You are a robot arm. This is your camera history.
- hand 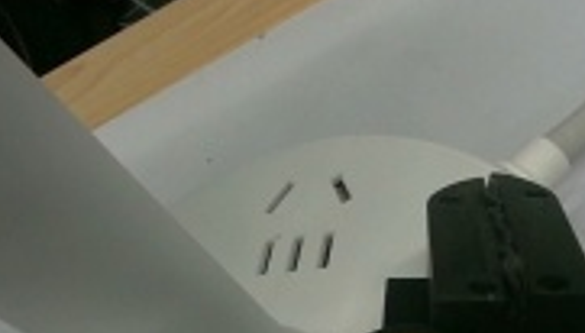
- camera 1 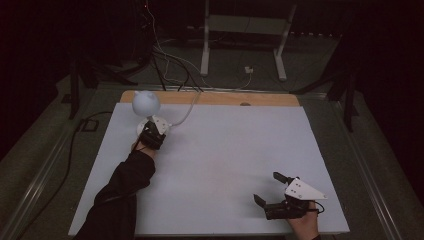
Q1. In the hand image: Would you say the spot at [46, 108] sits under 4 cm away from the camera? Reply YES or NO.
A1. NO

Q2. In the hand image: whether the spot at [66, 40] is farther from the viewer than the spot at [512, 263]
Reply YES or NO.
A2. YES

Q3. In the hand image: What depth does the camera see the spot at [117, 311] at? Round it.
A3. 9 cm

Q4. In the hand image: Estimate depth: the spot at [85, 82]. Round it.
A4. 33 cm

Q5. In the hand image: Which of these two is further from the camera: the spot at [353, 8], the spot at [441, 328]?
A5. The spot at [353, 8]

